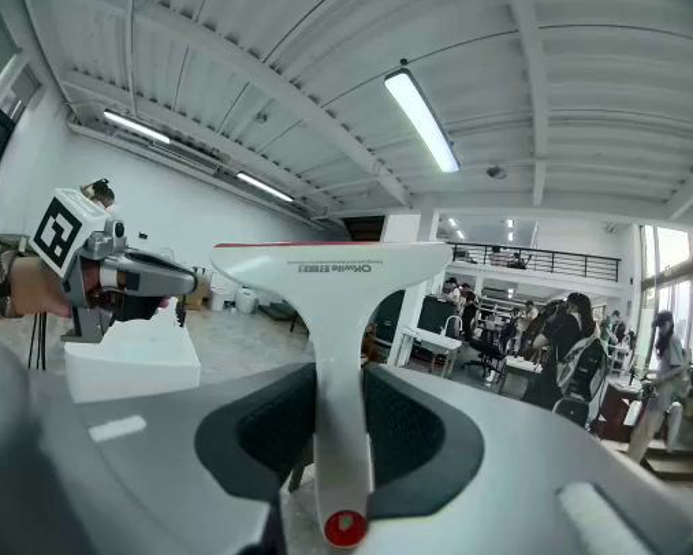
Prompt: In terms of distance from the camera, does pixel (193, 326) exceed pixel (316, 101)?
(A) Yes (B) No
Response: (A) Yes

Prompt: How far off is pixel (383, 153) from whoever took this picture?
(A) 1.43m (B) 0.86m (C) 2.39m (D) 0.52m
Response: (C) 2.39m

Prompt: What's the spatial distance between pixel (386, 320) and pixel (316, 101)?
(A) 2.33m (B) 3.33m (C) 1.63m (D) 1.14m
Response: (B) 3.33m

